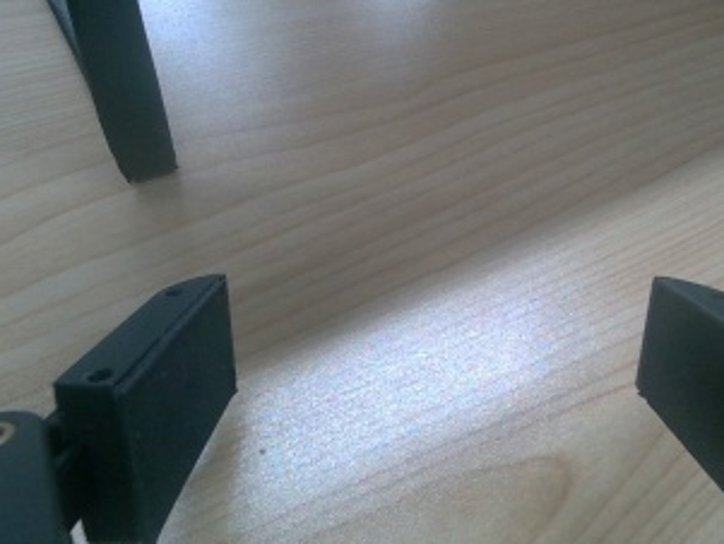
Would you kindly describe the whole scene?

The photo looks down at a light brown surface with a visible grain and a bright patch of reflected light. Two black gripper fingers reach in from the lower left and the right, with nothing between them. At the upper left, a dark, straight-edged piece extends down into view.

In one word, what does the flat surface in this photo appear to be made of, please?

Wood

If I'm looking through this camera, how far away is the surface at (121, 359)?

approximately 6.9 cm

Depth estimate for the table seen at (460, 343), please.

approximately 12.7 cm

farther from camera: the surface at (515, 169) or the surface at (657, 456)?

the surface at (515, 169)

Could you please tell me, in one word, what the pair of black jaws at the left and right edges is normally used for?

Gripping

